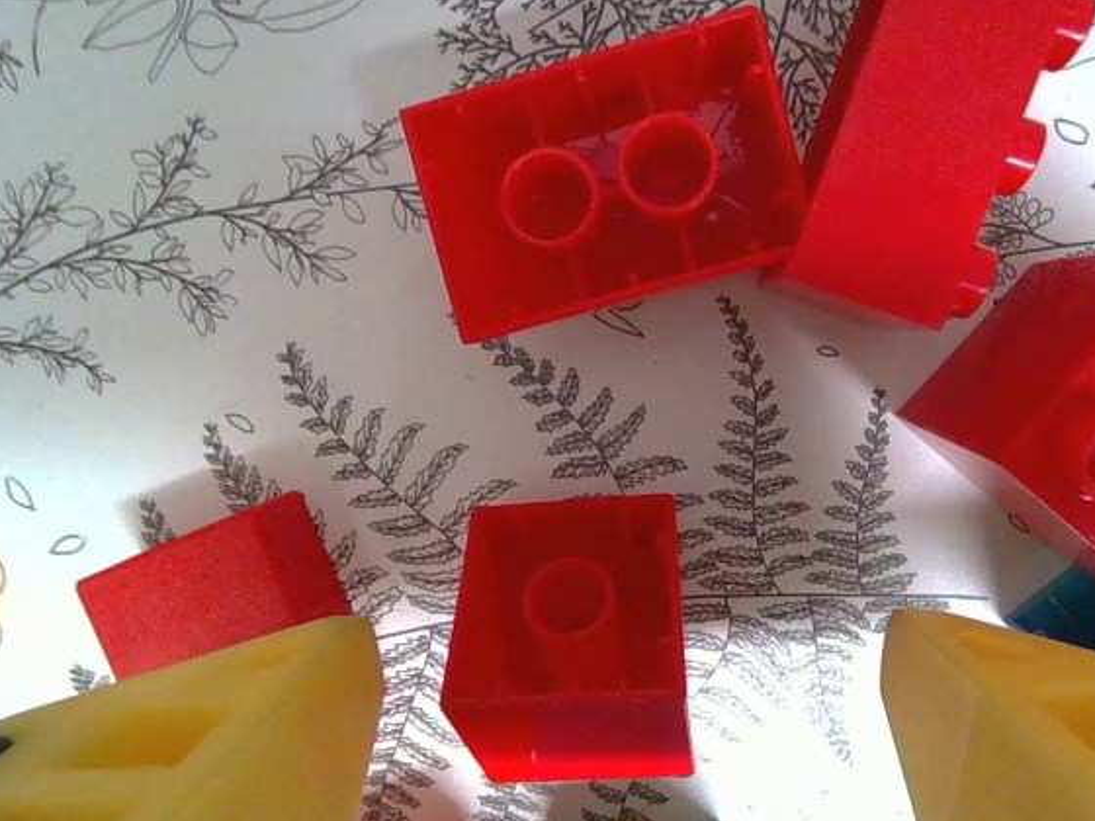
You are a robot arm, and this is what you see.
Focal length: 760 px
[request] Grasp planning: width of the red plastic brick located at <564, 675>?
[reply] 3.0 cm
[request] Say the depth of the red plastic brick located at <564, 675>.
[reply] 9.9 cm
